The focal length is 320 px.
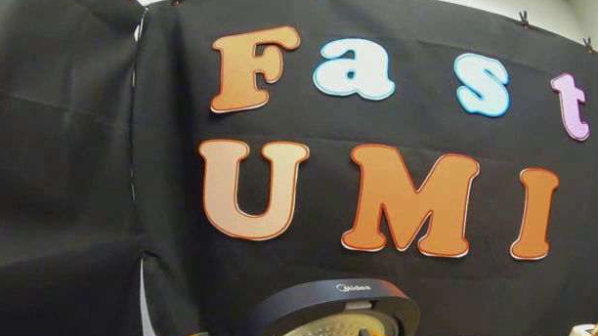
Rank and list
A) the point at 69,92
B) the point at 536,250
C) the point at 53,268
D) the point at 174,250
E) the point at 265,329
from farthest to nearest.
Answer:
the point at 174,250
the point at 536,250
the point at 69,92
the point at 53,268
the point at 265,329

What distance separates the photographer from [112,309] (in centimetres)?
71.0

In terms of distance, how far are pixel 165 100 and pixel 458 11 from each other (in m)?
1.054

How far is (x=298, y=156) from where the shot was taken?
2.844 ft

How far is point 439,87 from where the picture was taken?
2.719ft

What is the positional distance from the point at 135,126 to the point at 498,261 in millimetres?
1225

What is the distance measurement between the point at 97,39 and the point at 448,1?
1142mm

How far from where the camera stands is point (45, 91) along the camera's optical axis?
52.9 centimetres

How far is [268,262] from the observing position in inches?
33.54

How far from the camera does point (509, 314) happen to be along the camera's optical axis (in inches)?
27.67

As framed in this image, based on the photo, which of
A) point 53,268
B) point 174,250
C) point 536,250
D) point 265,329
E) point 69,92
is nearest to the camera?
point 265,329

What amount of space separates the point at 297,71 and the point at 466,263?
31.43 inches

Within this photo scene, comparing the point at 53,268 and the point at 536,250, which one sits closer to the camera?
the point at 53,268

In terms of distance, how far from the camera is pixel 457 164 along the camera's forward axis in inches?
31.10

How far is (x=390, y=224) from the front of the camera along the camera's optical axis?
2.631ft

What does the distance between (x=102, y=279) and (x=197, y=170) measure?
0.481 metres

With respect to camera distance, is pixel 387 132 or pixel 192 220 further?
pixel 192 220

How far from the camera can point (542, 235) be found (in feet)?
2.362

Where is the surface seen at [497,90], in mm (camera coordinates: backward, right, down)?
(-798, 611, -292)

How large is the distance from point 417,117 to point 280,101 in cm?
39.6

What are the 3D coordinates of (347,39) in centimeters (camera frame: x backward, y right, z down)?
(-88.7, 15.2, -45.5)

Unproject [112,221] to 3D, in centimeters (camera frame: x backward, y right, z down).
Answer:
(-78.7, -54.6, 16.3)

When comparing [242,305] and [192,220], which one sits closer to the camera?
[242,305]
